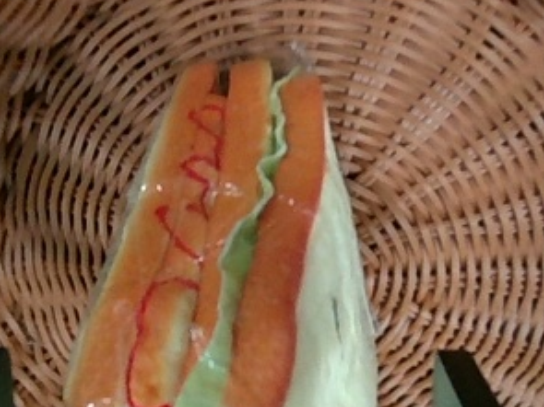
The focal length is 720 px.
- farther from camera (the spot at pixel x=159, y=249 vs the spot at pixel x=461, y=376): spot at pixel x=159, y=249
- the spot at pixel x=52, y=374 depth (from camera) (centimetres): 28.2
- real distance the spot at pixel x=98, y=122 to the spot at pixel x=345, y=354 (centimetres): 12.3
